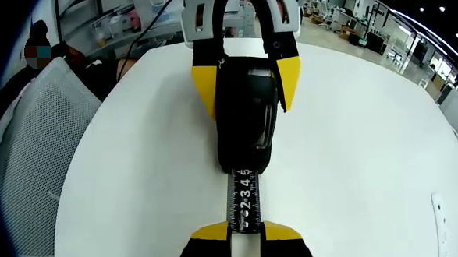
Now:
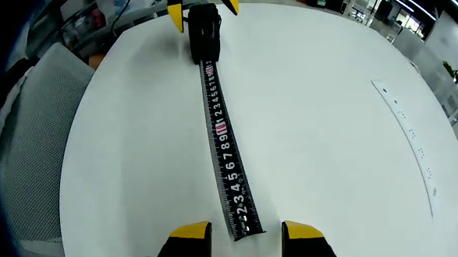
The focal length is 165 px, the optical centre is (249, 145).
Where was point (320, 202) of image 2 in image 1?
out of view
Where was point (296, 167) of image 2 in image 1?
out of view
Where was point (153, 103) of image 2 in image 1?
[154, 228]
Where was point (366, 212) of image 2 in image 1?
out of view
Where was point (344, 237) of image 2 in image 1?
out of view
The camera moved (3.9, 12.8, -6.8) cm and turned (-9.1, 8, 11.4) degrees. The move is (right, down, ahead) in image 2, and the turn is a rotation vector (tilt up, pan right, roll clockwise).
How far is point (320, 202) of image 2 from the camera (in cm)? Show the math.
Same point in image 1: out of view, so can't triangulate
Depth ≈ 14.4 cm
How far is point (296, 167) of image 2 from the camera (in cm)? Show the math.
Same point in image 1: out of view, so can't triangulate
Depth ≈ 15.9 cm
